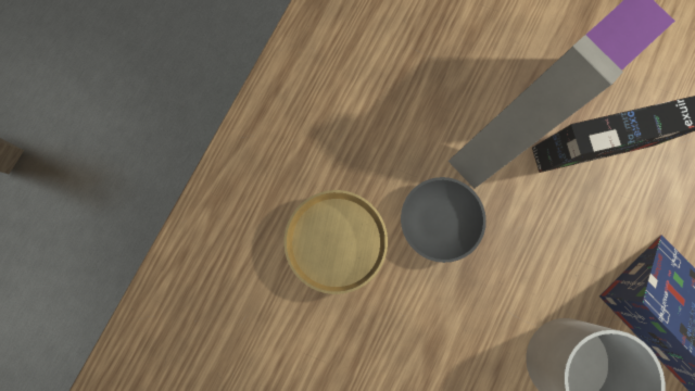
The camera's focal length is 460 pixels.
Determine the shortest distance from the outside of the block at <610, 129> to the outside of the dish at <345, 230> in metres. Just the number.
0.183
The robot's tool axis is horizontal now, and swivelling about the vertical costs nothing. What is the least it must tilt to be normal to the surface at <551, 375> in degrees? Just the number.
0
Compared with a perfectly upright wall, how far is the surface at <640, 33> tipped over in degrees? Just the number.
90
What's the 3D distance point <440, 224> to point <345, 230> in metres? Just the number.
0.101
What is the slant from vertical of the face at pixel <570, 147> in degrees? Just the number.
0
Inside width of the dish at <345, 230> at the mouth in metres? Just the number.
0.100
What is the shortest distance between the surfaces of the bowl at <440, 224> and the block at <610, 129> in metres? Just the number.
0.080
